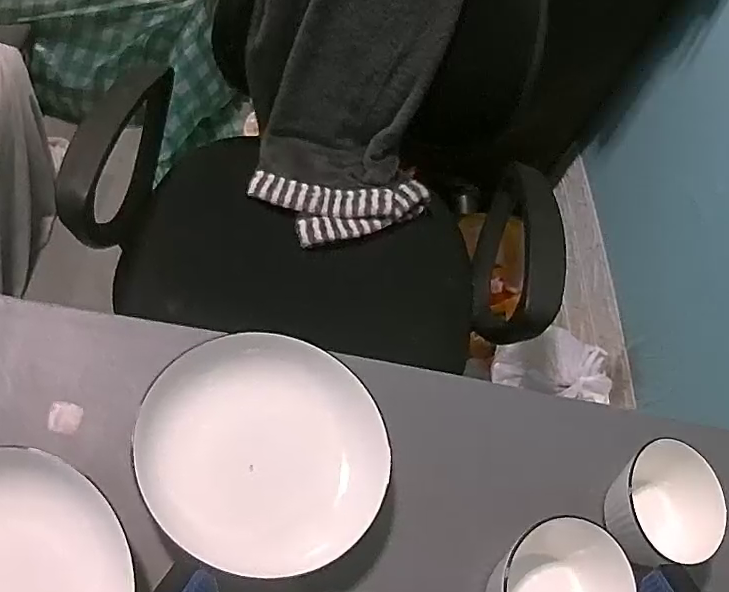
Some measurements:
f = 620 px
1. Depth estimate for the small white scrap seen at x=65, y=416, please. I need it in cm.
39.3cm
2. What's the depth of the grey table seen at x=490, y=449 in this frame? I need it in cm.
46.7cm
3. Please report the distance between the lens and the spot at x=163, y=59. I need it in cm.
138.1cm
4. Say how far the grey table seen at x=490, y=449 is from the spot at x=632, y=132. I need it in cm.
81.9cm
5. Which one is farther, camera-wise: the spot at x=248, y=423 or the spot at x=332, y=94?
the spot at x=332, y=94
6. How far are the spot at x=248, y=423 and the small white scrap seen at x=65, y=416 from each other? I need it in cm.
13.4cm
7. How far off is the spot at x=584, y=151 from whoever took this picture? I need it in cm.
120.9cm
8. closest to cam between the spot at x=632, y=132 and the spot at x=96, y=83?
the spot at x=632, y=132
